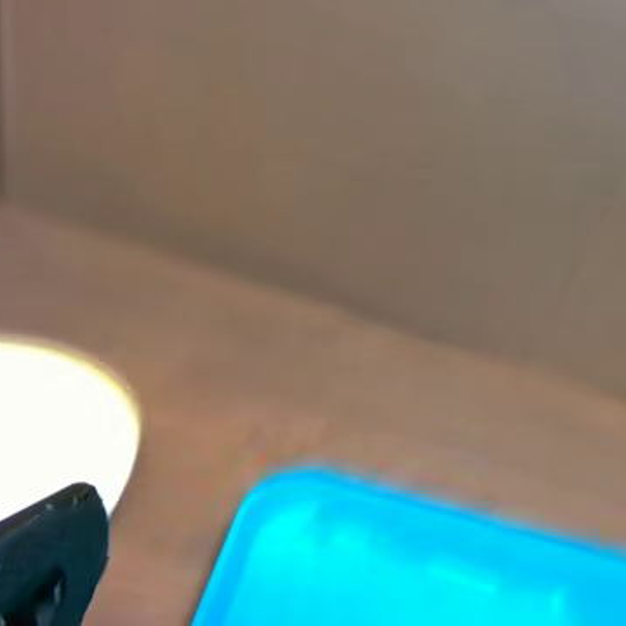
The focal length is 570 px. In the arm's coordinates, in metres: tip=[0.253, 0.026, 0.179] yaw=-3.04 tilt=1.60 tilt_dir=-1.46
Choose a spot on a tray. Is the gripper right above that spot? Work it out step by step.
Tray: pixel (341, 520)
Going straight down, the gripper lands: below the image
Offset right in the image ≈ 0.034 m
Offset up in the image ≈ 0.192 m
Image right, in the arm's axes = (cos(yaw), sin(yaw)) = (cos(-3.04), sin(-3.04)) = (-0.995, -0.101)
Image up, in the arm's axes = (-sin(yaw), cos(yaw)) = (0.101, -0.995)
Move = offset right * image right + offset up * image up = 0.034 * (-0.995, -0.101) + 0.192 * (0.101, -0.995) = (-0.014, -0.194) m
Goal = tip + move = (0.253, 0.026) + (-0.014, -0.194) = (0.239, -0.168) m
Length of the move = sqrt((-0.014)^2 + (-0.194)^2) = 0.195 m
Lined up (within 0.02 m)? 0.195 >= 0.02, so no
